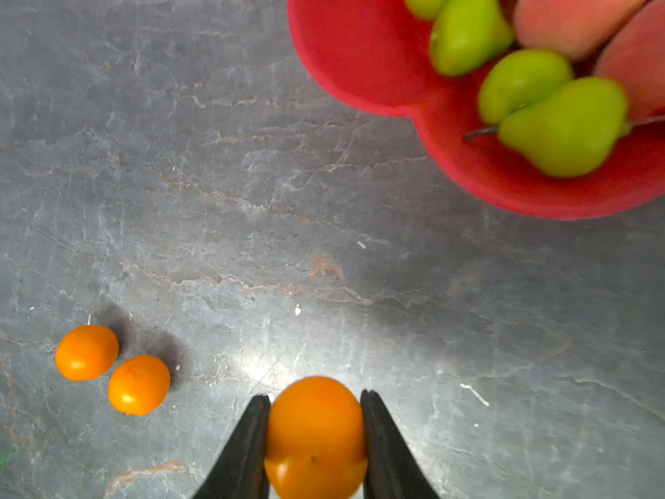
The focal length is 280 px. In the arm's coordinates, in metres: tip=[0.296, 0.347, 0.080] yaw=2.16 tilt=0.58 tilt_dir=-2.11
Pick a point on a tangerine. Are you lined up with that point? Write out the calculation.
Tangerine: pixel (315, 436)
Where the gripper would land: (316, 408)
Error right in the image ≈ 0.004 m
Error up in the image ≈ 0.003 m
Image right, in the arm's axes = (cos(yaw), sin(yaw)) = (cos(2.16), sin(2.16)) = (-0.556, 0.831)
Image up, in the arm's axes = (-sin(yaw), cos(yaw)) = (-0.831, -0.556)
Move = error right × image right + error up × image up = 0.004 × (-0.556, 0.831) + 0.003 × (-0.831, -0.556) = (-0.005, 0.002) m
Goal = tip + move = (0.296, 0.347) + (-0.005, 0.002) = (0.291, 0.349) m
Length of the move = √((-0.005)² + 0.002²) = 0.005 m
Lined up (within 0.02 m)? 0.005 < 0.02, so yes
